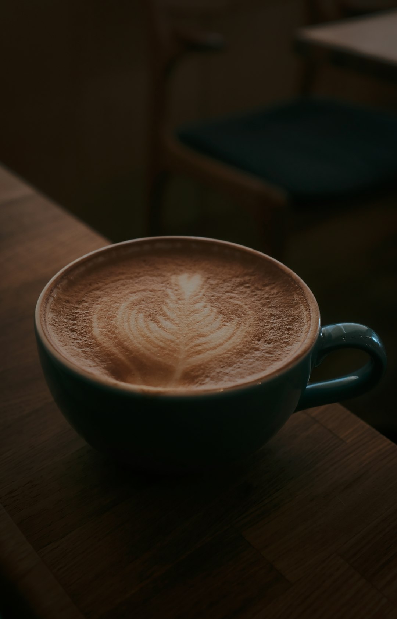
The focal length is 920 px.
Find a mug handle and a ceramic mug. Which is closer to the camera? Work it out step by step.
Mug handle: pixel (349, 380), depth ≈ 37.1 cm
Ceramic mug: pixel (200, 413), depth ≈ 32.1 cm
Compare the depths: 32.1 < 37.1
Closer: ceramic mug
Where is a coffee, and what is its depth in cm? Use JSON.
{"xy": [176, 315], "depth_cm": 37.2}
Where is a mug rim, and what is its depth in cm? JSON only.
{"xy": [173, 391], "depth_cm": 31.9}
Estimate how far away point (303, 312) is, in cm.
36.9
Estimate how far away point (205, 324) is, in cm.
36.7
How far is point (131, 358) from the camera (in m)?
0.35
